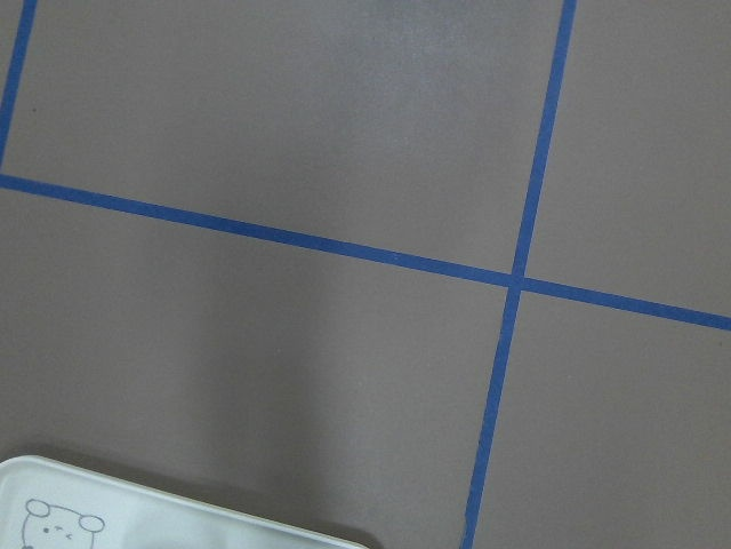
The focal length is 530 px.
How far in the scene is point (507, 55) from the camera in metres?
0.400

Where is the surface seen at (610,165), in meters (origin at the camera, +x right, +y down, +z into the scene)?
(0.186, -0.082, 0.400)

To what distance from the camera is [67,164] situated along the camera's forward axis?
0.396m

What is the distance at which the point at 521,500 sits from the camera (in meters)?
0.398

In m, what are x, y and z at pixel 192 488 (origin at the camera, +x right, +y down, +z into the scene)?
(-0.130, 0.162, 0.395)

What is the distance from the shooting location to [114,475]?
15.51 inches

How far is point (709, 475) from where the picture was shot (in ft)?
1.311

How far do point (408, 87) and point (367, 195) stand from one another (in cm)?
8.7

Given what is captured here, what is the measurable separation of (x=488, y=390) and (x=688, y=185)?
0.218 meters

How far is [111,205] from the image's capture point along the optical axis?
0.396 meters

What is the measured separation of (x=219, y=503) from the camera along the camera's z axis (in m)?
0.395

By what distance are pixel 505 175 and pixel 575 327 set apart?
127mm

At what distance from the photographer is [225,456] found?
395 millimetres

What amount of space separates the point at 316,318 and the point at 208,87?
0.193 metres

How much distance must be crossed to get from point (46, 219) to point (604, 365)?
0.436 m

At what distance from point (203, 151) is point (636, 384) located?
37.2 centimetres

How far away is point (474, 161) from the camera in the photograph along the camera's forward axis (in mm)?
399

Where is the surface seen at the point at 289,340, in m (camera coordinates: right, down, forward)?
(-0.057, 0.051, 0.397)
